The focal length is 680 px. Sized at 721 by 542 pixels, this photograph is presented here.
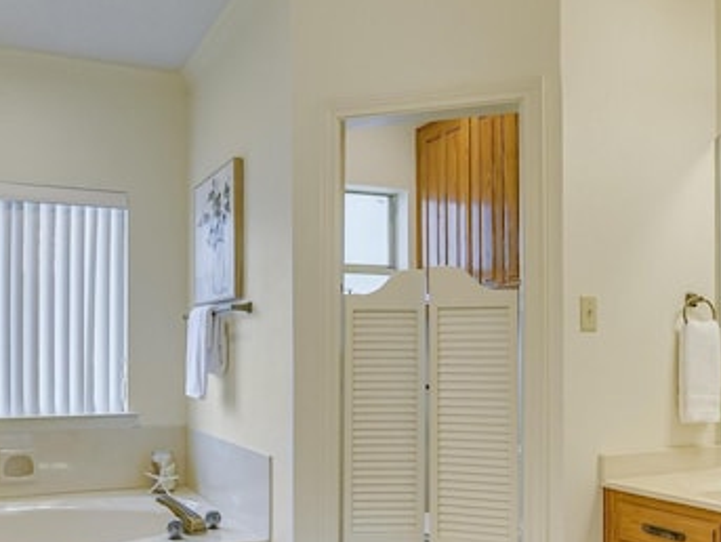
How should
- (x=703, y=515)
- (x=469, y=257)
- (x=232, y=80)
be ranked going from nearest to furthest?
(x=703, y=515) → (x=232, y=80) → (x=469, y=257)

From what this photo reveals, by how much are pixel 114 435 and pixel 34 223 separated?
1.13 m

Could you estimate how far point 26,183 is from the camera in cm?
318

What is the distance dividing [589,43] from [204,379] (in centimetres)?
191

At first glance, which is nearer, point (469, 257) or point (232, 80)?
point (232, 80)

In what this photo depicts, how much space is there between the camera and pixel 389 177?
159 inches

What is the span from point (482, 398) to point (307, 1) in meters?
1.47

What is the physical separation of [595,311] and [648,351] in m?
0.27

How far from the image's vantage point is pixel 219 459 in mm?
2962

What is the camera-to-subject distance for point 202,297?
3202mm

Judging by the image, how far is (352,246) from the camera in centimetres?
401

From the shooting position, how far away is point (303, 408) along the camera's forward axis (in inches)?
90.1

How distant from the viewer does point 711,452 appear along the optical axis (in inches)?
98.7

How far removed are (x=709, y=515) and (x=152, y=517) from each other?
2158 mm

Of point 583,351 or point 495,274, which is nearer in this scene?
point 583,351

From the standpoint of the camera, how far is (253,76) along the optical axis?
9.08 ft

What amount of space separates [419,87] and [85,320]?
2000mm

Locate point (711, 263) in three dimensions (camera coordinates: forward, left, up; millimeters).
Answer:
(2578, -1199, 5)

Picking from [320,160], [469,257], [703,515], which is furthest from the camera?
[469,257]

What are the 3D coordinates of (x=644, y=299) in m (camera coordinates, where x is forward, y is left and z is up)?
(2.42, -0.93, -0.11)

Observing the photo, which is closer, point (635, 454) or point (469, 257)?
point (635, 454)

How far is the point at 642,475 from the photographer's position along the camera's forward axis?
2.32 metres

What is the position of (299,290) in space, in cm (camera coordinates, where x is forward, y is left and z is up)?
(234, 22, -7)
